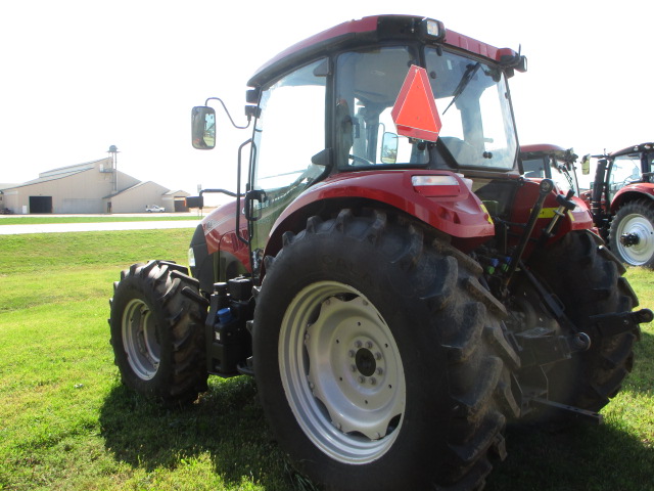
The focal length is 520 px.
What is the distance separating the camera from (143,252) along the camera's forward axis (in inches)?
731

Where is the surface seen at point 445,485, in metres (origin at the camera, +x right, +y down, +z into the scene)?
(0.47, 0.96, 2.09)

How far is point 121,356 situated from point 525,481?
3.18 metres

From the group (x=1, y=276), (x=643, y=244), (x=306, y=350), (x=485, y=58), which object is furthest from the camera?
(x=1, y=276)

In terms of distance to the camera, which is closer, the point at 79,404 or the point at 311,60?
the point at 311,60

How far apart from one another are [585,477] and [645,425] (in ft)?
3.00

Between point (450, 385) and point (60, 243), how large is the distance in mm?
19589

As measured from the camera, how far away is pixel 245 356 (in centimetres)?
364

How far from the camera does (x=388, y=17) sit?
113 inches

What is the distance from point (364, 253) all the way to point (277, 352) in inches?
34.4

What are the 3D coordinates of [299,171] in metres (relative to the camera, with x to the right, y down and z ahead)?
(-0.18, -0.49, 3.46)

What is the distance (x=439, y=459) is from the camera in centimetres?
209

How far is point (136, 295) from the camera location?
4.06 metres

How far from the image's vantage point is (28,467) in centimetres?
316

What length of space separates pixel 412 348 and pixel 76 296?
32.2ft

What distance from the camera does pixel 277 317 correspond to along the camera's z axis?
9.18 ft

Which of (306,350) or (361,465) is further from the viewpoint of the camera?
(306,350)

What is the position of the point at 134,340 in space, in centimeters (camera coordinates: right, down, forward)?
(-159, 78, 430)

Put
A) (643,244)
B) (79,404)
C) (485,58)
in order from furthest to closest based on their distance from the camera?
(643,244), (79,404), (485,58)

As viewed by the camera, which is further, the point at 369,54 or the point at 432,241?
the point at 369,54

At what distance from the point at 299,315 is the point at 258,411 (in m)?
1.29

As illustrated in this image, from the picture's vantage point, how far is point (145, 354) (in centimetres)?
431

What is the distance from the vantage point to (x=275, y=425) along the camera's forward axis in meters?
2.86
